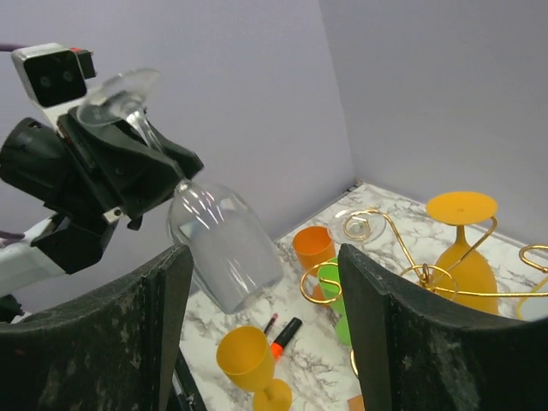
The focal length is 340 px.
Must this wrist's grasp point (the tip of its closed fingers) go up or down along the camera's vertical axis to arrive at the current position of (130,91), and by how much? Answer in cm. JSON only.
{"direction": "up", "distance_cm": 10.9}

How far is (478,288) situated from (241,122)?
62.3 cm

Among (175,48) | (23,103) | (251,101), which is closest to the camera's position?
(23,103)

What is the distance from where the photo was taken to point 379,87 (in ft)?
2.719

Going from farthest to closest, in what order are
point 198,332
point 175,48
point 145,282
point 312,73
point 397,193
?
point 397,193, point 312,73, point 198,332, point 175,48, point 145,282

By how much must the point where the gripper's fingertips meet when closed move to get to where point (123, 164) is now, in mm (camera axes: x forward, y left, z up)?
(117, 116, 54)

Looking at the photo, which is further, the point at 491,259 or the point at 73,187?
the point at 491,259

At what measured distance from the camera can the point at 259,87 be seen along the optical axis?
828mm

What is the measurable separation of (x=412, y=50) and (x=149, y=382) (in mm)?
783

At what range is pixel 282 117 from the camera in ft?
2.924

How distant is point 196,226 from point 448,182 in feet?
2.479

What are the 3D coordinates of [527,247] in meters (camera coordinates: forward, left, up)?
(0.694, -0.526, -0.082)

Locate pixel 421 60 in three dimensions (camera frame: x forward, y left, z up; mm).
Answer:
(694, -303, 308)

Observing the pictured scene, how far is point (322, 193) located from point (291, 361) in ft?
1.804

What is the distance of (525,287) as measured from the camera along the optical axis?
640mm

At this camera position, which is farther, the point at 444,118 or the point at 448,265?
the point at 444,118

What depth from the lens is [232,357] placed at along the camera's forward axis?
0.536m

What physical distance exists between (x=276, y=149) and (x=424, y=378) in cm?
87.6

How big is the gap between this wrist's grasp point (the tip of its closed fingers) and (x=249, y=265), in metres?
0.084

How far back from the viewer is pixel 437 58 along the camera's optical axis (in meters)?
0.664

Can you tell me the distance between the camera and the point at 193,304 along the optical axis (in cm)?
85.2

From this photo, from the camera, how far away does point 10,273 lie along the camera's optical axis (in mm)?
387

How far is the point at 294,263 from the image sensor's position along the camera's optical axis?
2.851 feet

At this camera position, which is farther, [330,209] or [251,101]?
[330,209]

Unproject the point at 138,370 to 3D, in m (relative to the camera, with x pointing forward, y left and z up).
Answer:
(0.092, 0.038, -0.045)

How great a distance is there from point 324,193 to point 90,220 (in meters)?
0.793

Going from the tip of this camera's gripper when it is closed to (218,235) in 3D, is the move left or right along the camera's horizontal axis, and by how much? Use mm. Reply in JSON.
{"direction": "left", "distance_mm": 33}
